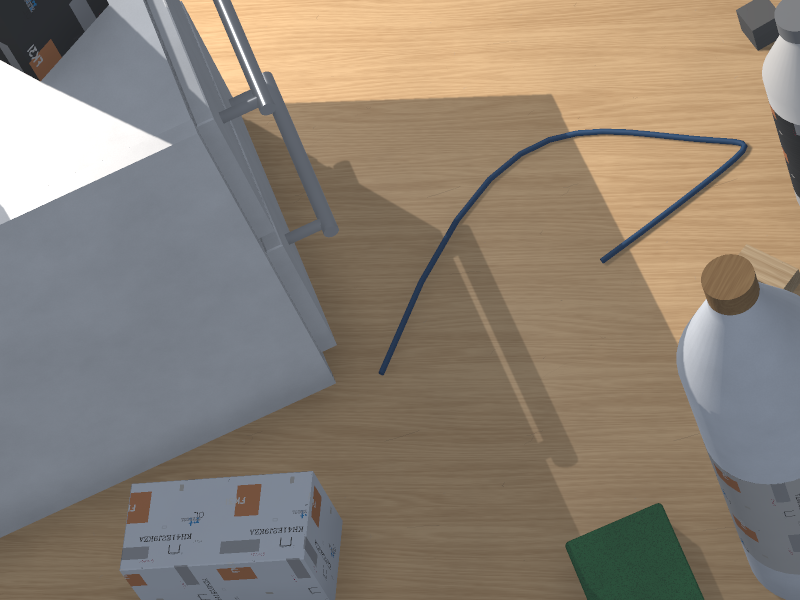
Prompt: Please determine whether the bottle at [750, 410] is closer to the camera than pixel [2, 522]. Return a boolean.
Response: true

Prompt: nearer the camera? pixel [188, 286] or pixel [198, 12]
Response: pixel [188, 286]

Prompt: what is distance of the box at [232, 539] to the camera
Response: around 6.3 feet

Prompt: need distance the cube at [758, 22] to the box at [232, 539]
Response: around 1.7 feet

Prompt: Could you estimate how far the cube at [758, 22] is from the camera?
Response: around 6.9 feet

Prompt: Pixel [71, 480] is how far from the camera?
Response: around 6.7 feet

